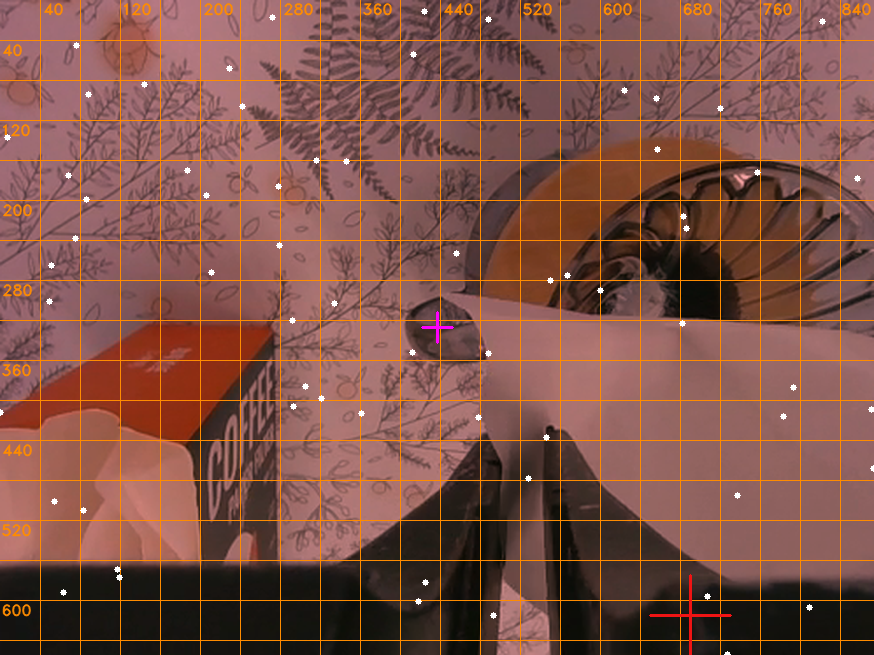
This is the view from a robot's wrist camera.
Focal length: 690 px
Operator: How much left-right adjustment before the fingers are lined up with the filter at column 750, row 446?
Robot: 0.054m to the right
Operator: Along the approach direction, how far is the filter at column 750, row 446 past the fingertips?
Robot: ~0.008m
